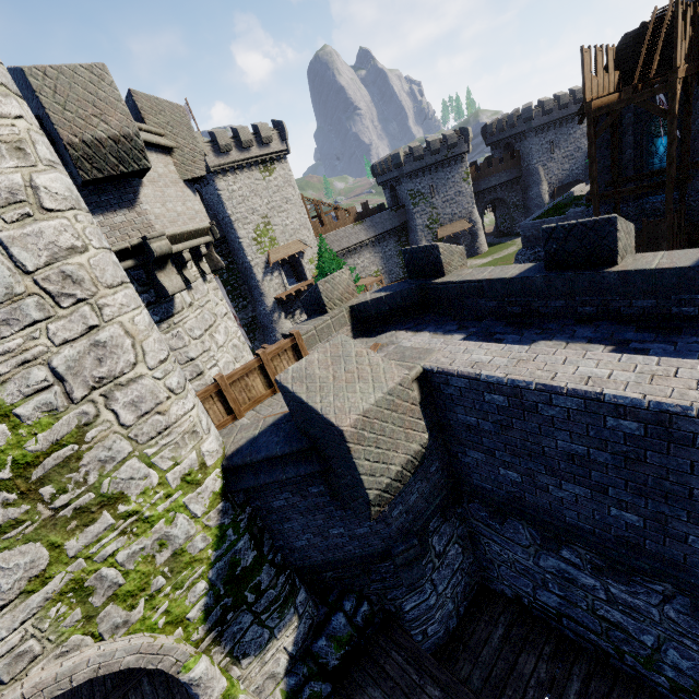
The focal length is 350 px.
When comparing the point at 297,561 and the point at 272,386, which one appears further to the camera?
the point at 272,386

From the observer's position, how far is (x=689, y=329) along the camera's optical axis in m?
6.12

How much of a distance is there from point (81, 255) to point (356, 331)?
25.3 ft

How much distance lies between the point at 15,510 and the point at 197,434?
6.27 ft

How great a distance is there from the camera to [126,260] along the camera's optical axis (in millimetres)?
7754

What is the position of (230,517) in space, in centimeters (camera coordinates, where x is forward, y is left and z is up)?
(527, 179, -253)

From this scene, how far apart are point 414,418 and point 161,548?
3826 millimetres

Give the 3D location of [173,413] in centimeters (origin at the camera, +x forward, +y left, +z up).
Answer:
(464, 234, -85)

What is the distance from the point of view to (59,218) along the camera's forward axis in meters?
3.74

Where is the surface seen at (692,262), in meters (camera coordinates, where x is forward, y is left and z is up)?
(6.00, -5.90, 1.49)

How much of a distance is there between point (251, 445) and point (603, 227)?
7578mm

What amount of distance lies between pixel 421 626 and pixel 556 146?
209ft

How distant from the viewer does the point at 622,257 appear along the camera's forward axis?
274 inches

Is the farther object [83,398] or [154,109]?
[154,109]

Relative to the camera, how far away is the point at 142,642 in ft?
14.7

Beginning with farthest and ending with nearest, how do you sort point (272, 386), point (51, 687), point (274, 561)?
point (272, 386) > point (274, 561) > point (51, 687)

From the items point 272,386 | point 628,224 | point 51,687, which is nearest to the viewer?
point 51,687

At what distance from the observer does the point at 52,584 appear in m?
3.92

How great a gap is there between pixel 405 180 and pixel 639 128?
102 feet

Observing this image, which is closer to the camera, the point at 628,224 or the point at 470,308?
the point at 628,224

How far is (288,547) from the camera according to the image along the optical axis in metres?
6.02

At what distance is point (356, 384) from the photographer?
4.66 metres

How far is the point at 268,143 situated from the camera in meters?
38.2
